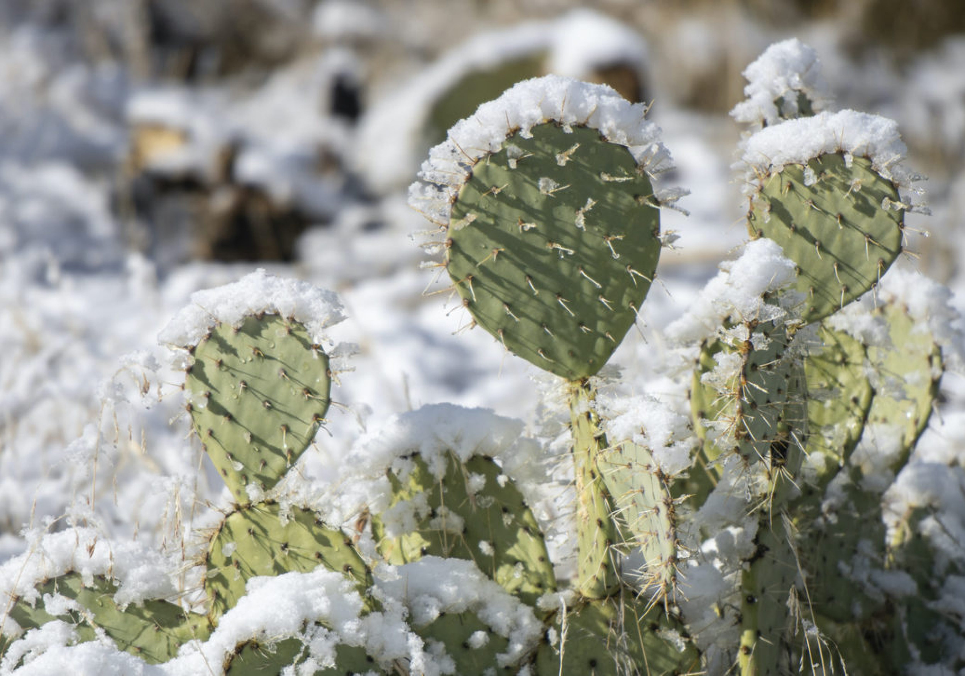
Query: depth of the tall cactus segment at column 553, row 250
Answer in millimeters.
Result: 917mm
Query: Less than 2000mm from the camera: is that where the point at column 612, row 511 is?
Result: yes
Query: Tell me how far into the scene the point at column 228, row 531 sits, measured from the camera. Answer in millimeters.
Result: 923mm
Query: Tell me the distance from the camera to the point at column 490, row 278. Answer in millimeters.
Result: 916mm
Query: How far from the camera would you say the point at column 636, row 512 is, in millimeters?
Result: 927mm
